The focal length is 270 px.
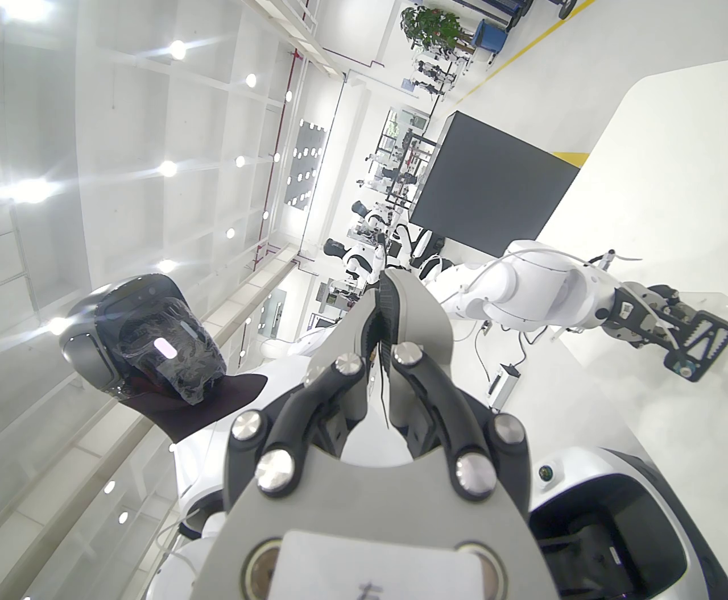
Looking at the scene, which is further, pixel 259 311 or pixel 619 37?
pixel 259 311

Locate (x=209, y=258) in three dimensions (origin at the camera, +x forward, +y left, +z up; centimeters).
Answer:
(531.4, 337.3, 57.4)

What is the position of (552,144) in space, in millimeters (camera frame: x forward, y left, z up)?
(2233, -1453, 1185)

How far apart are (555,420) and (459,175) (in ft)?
4.809

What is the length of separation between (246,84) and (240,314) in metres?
4.498

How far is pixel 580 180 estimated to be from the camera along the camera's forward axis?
0.714 meters

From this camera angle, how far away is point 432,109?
5.595 m

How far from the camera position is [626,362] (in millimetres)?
448

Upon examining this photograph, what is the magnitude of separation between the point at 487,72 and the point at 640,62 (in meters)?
4.332

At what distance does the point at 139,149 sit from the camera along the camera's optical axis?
11.296ft

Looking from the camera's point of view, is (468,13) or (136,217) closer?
(136,217)

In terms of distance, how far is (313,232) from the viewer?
7388 millimetres

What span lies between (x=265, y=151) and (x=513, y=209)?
6.055 meters

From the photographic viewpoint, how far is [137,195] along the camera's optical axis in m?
3.624

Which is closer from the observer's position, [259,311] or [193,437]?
[193,437]

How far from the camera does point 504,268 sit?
1.095ft

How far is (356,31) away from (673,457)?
762.7cm

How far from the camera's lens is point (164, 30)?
3174 millimetres

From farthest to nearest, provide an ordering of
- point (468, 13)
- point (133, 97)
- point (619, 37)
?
point (468, 13)
point (133, 97)
point (619, 37)

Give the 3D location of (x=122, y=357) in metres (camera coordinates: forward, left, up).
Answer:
(0.357, 0.362, -0.100)

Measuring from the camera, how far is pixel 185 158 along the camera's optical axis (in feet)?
13.748

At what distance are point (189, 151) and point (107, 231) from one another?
1.814 metres

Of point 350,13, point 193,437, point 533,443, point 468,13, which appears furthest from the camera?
point 350,13
